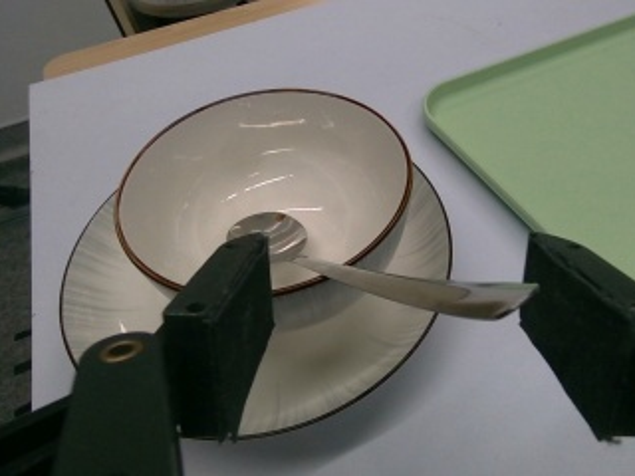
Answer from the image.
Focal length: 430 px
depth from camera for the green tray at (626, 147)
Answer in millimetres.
251 mm
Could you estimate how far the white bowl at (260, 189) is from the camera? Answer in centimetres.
22.1 cm
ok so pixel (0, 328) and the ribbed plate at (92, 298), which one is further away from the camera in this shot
Pixel (0, 328)
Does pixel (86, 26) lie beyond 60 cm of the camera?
Yes
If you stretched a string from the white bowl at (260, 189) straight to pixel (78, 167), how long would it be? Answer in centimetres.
16.1 cm
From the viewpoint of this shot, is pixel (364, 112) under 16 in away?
Yes
